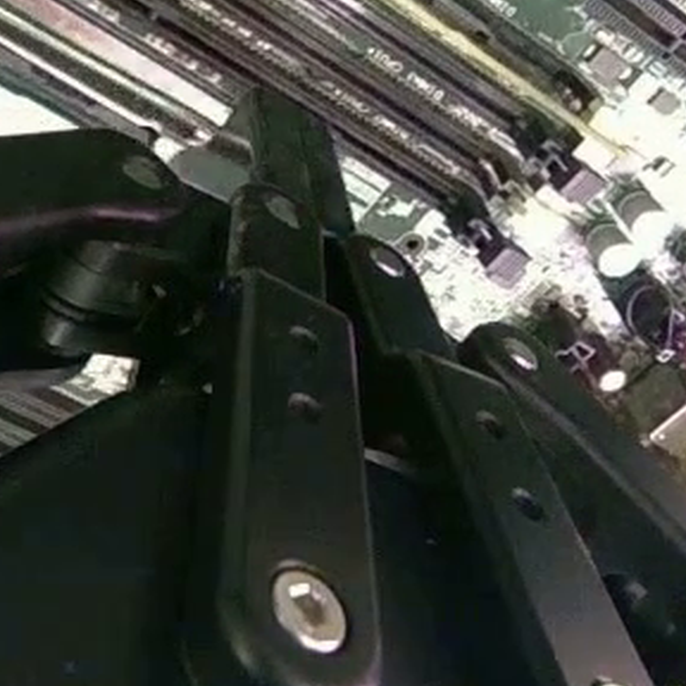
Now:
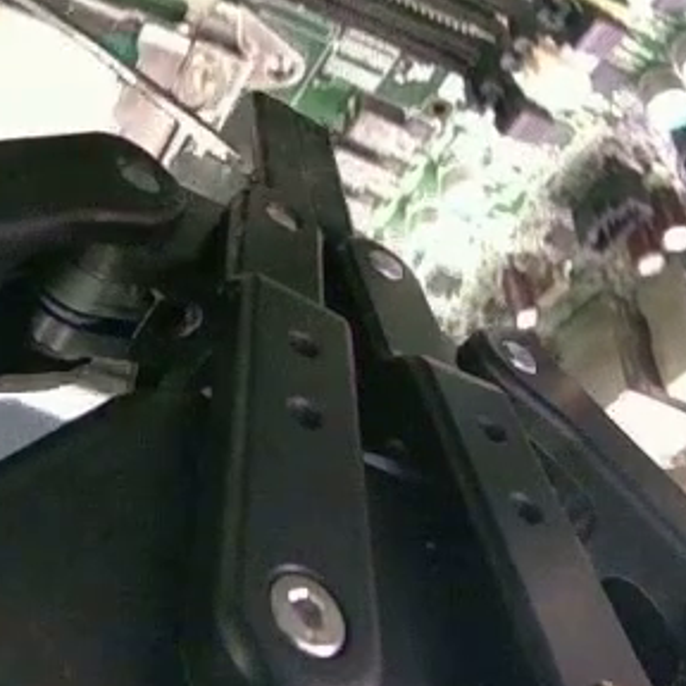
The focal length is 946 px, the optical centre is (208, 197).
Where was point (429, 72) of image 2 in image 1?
[410, 209]
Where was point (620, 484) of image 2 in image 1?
on the gripper
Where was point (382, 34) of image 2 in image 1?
[377, 167]
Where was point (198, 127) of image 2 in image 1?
hidden
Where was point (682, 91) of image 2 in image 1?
[628, 244]
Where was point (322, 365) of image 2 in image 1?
on the gripper
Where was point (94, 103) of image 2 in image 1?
hidden
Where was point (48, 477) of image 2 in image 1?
on the gripper
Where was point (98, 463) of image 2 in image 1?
on the gripper
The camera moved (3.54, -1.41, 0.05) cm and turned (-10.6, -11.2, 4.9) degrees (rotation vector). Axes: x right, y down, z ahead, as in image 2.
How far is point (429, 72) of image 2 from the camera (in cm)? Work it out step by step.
In image 1: (410, 209)
Lens distortion: small
With the camera's turn undone = (410, 209) rotated by (10.6, 11.2, -4.9) degrees = (613, 0)
Disparity in x = 613 - 429 = 184 px
Pixels from centre = 613 - 208 = 405 px
Depth = (focal length * move right - pixels from centre * move ahead) / disparity = (946 * 3.54 - 405 * 0.05) / 184 = (3348.84 - 20.25) / 184 = 3328.59 / 184 = 18.1 cm
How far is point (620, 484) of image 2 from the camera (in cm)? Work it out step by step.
In image 1: it moves with the camera, so can't triangulate
Estimated depth ~ 10.0 cm
